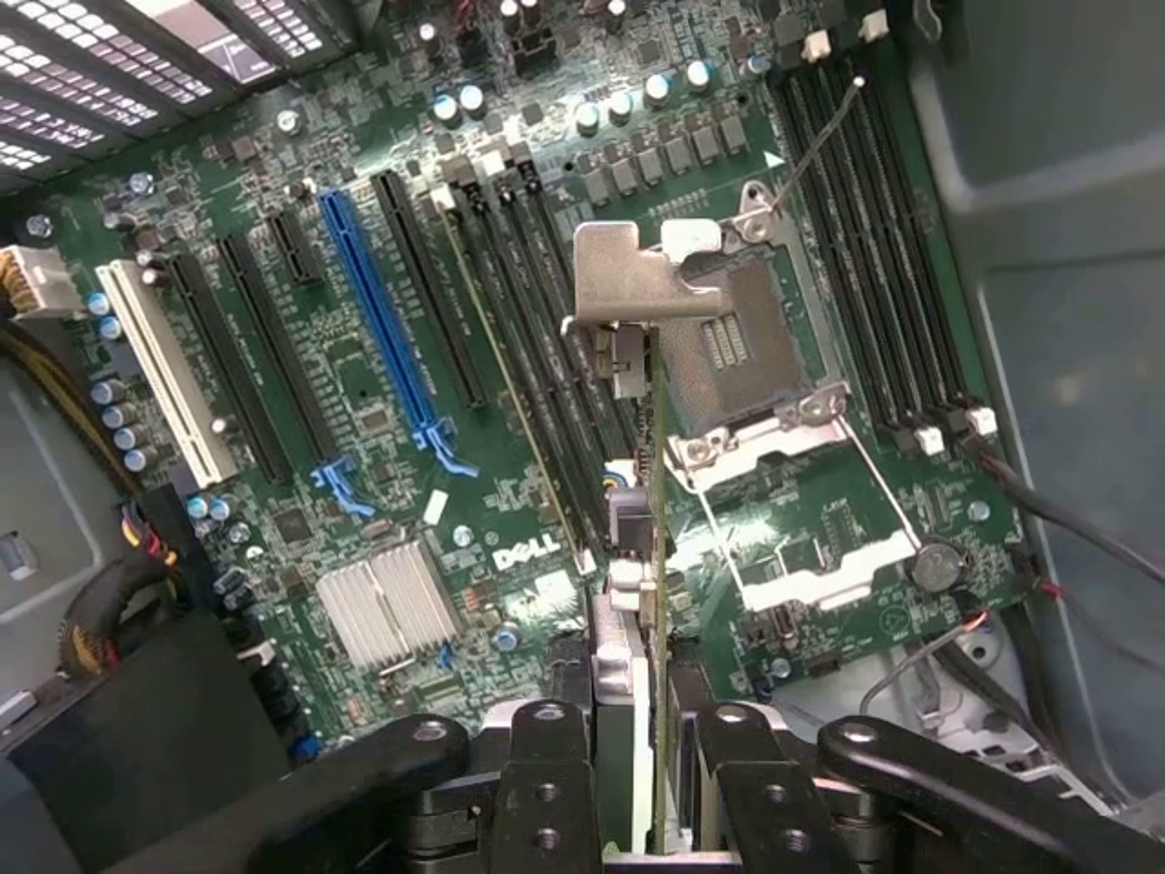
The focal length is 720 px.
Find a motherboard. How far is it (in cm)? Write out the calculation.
Pixel: (324, 274)
Edge pixels: (128, 466), (950, 257)
Apparent span = sqrt((950 - 128)^2 + (466 - 257)^2) = 848 px
Real span: about 31.9 cm
Distance from the camera = focal length * real span / apparent span = 720 * 31.9 / 848 = 27.1 cm
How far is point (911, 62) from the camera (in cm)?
25.2
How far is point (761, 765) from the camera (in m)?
0.093
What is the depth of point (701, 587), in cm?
28.9
